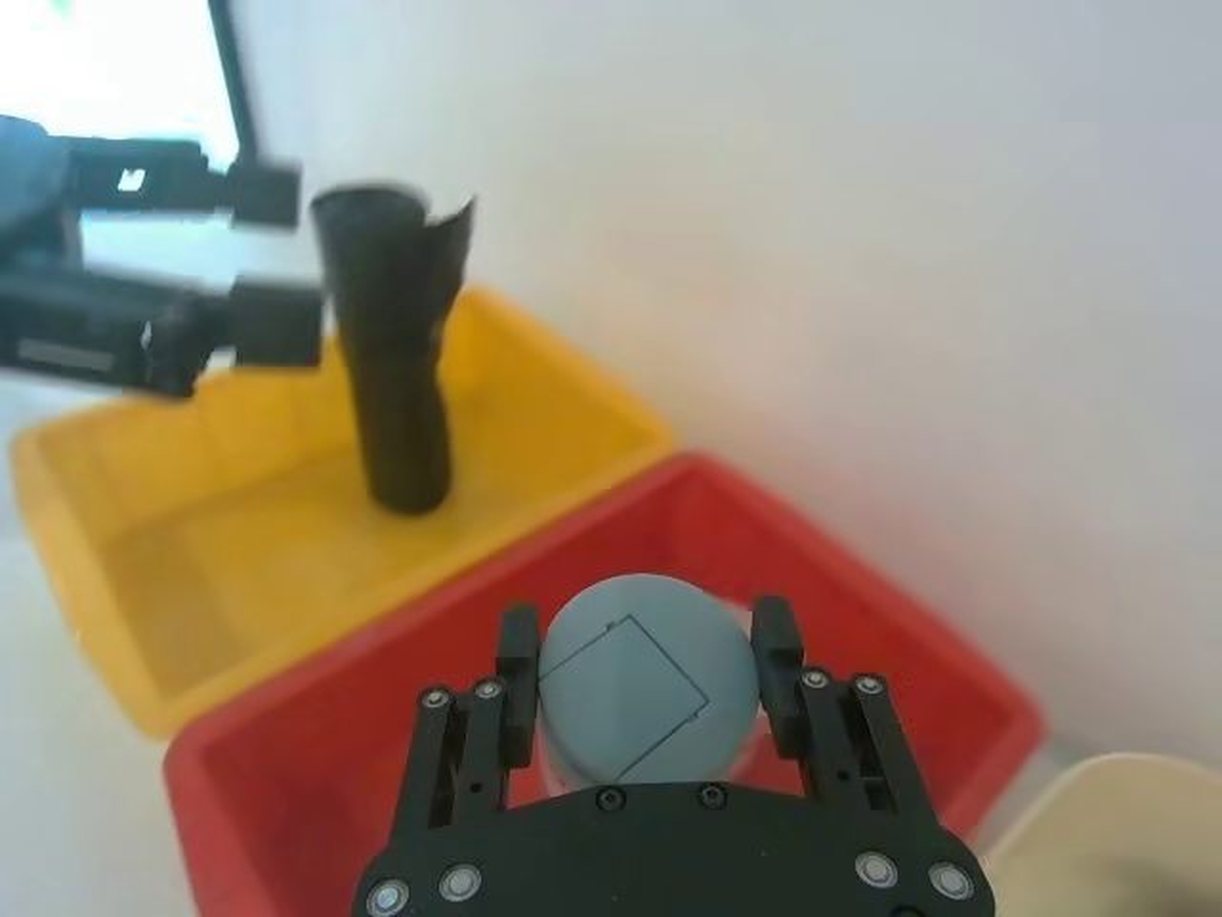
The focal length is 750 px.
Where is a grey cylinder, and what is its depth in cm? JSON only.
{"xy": [648, 688], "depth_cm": 15.5}
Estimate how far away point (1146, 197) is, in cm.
25.0
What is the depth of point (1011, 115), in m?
0.275
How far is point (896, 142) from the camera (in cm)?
30.6
